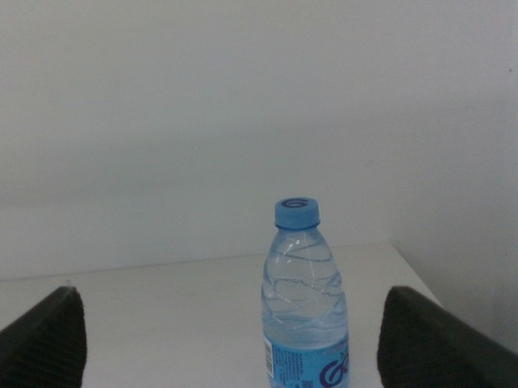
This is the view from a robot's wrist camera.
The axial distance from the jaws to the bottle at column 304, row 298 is 0.205 metres.
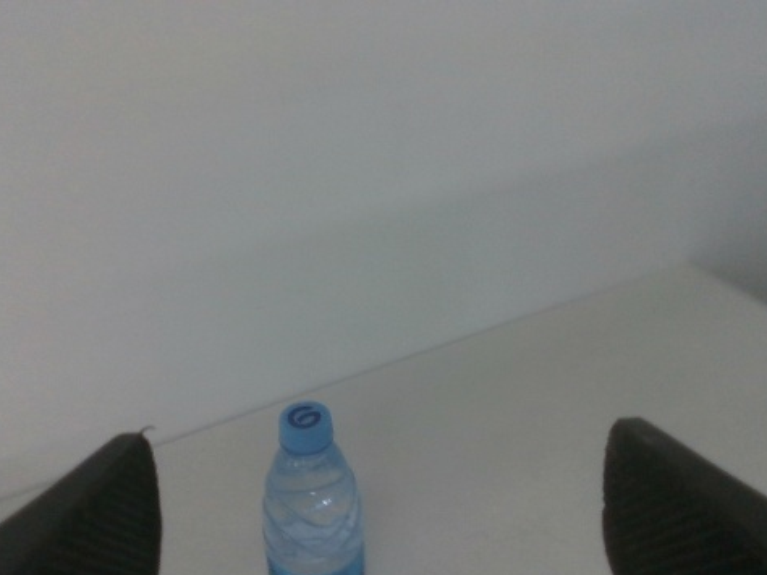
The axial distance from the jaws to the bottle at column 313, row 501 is 0.261 metres.
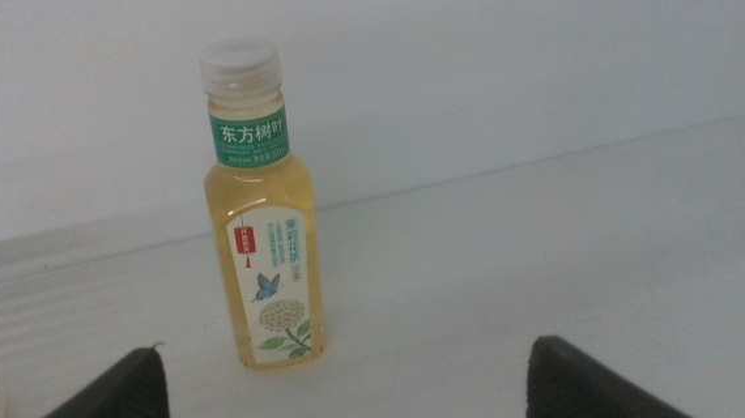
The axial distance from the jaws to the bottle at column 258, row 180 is 0.212 metres.
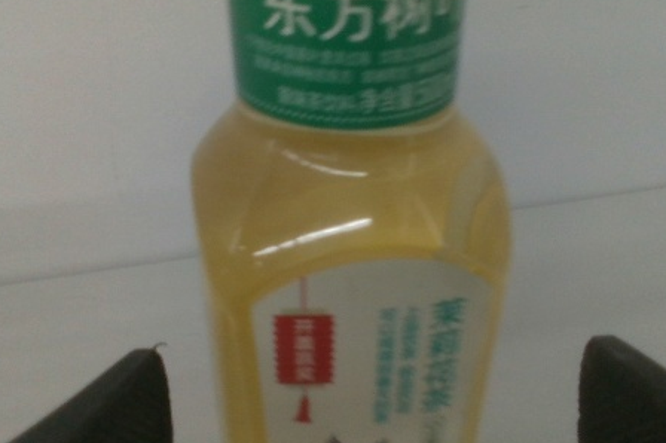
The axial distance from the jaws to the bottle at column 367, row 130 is 0.220 metres.
